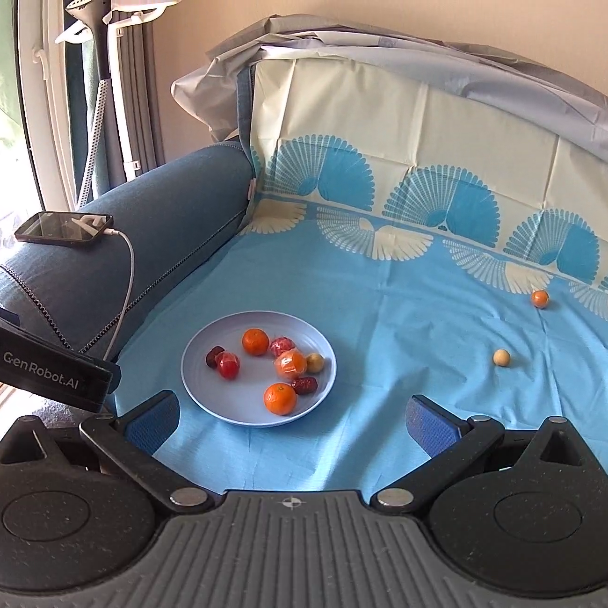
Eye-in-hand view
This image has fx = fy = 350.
From the camera's angle, does the small orange fruit at [278, 397] head right if it's pushed away from the phone at [66, 228]? Yes.
Pushing the small orange fruit at [278, 397] over toward the phone at [66, 228]: left or right, camera view? Left.
If the photo were a map with north at the top, would the phone at [66, 228] be south of the small orange fruit at [278, 397]? No.
